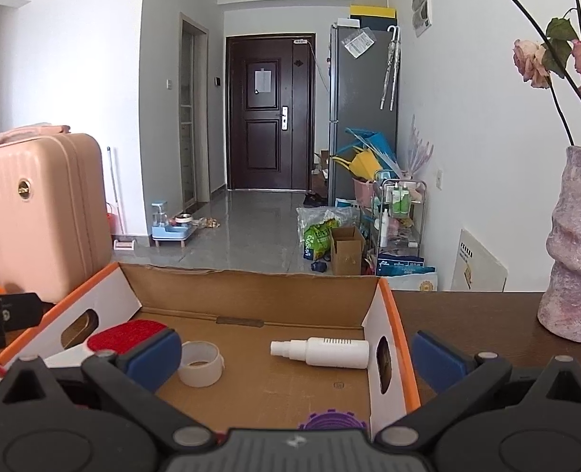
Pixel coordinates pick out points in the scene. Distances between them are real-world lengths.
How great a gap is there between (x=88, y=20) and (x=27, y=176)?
2814mm

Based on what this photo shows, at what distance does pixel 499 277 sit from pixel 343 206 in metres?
1.866

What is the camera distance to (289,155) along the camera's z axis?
4.551 meters

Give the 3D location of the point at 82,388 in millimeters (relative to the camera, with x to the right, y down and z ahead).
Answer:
(-53, 38, 72)

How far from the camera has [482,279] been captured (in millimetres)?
1065

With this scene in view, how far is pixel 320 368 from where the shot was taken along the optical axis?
334 mm

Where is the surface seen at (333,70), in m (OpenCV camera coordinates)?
(0.342, -1.334, 2.621)

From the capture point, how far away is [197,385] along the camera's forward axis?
0.303 m

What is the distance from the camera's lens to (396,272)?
1.687 m

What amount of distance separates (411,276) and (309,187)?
3.173 meters

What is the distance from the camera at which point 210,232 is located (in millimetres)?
3145

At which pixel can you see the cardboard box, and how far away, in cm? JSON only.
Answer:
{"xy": [248, 286], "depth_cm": 39.6}

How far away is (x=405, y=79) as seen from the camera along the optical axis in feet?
7.635

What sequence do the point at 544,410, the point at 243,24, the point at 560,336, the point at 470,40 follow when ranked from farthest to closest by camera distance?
1. the point at 243,24
2. the point at 470,40
3. the point at 560,336
4. the point at 544,410

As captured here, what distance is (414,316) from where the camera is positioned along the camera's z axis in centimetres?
42.5

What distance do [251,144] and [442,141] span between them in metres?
3.311

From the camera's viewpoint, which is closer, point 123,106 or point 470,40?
point 470,40

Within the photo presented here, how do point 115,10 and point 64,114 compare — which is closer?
point 115,10
